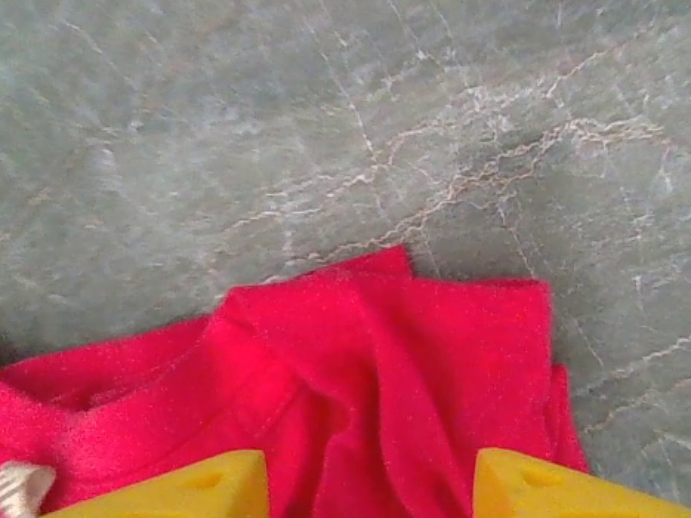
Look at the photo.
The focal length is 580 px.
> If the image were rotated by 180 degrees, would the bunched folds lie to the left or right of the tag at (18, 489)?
left
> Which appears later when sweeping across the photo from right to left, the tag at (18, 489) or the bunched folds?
the tag
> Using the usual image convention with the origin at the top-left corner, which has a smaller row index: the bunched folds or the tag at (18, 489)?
the bunched folds
